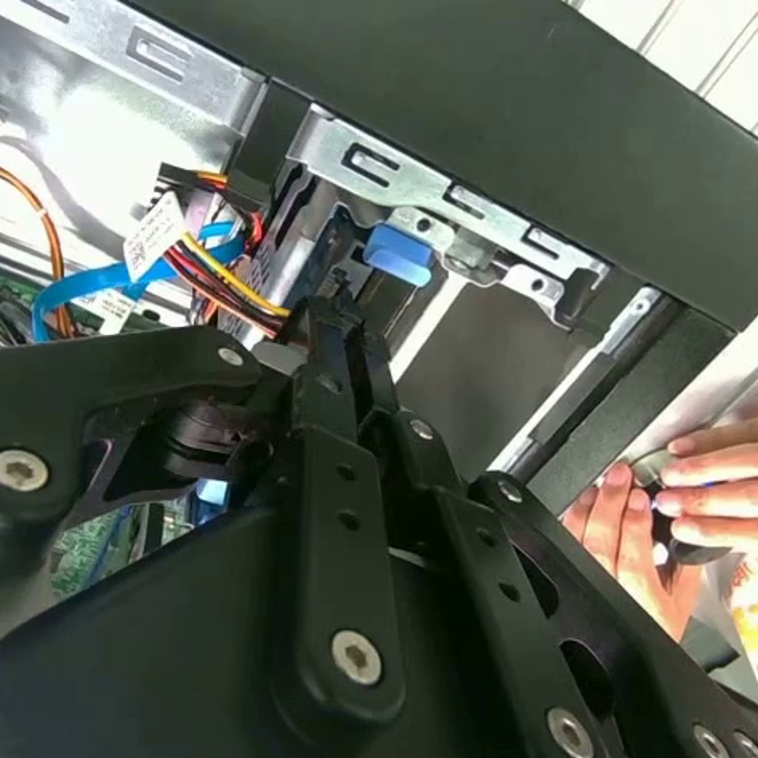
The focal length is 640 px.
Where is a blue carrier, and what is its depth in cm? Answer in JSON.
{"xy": [407, 250], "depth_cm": 15.4}
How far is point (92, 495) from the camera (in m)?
0.095
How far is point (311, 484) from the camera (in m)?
0.084
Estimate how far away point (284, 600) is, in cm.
6.9
